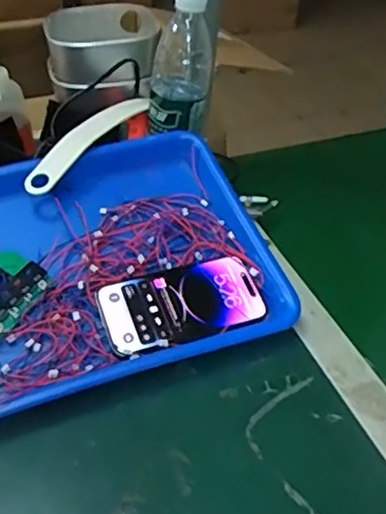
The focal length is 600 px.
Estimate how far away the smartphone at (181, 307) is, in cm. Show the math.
Edge pixels: (103, 325), (258, 286)
Physical size parallel to the image plane ~ 14.1 cm
Apparent size = sqrt((258 - 103)**2 + (325 - 286)**2) = 160 px
Depth = focal length * physical size / apparent size = 600 * 14.1 / 160 = 52.9 cm
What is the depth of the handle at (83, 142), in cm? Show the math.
Edge pixels: (25, 191), (139, 98)
Physical size parallel to the image plane ~ 16.1 cm
Apparent size = sqrt((139 - 25)**2 + (191 - 98)**2) = 147 px
Depth = focal length * physical size / apparent size = 600 * 16.1 / 147 = 65.7 cm
